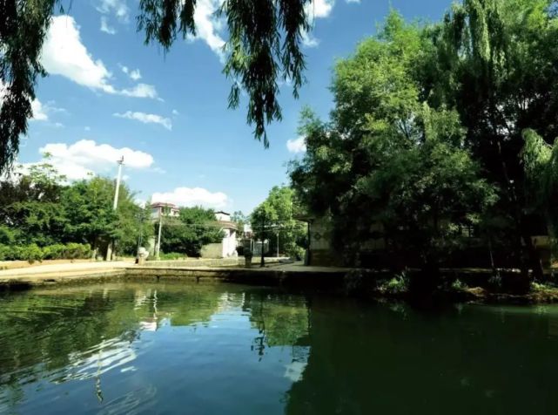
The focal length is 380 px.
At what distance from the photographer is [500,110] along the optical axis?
13.1 metres

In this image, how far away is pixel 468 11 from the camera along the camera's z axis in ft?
39.4

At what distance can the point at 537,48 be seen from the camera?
11.8m

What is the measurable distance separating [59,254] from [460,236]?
20.2 metres

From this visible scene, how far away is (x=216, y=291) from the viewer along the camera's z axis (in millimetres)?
15047

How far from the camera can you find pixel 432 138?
11.1 meters

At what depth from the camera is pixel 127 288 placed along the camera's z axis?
15.7m

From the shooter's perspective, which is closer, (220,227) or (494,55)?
(494,55)

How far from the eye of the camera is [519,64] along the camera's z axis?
1184cm

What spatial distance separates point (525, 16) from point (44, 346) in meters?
15.5

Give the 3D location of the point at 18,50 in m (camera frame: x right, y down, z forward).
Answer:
(-1.57, -0.95, 2.29)

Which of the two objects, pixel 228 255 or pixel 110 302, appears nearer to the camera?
pixel 110 302

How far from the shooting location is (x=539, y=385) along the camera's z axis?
4.85m

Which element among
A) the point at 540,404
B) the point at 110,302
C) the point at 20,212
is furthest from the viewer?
the point at 20,212

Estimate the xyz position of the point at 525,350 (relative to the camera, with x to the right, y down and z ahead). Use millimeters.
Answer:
(4274, 2469, 6574)

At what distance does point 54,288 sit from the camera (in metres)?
14.4

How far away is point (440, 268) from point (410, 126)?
18.4 ft

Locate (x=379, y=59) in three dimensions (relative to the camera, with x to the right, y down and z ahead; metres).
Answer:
(3.67, -5.36, 13.77)

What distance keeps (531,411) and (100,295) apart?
41.5 feet

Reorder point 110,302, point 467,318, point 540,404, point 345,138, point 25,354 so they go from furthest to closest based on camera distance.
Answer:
point 345,138 → point 110,302 → point 467,318 → point 25,354 → point 540,404

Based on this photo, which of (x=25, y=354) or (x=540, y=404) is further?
(x=25, y=354)

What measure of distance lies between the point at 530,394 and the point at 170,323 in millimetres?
6787

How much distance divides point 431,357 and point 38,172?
77.3ft
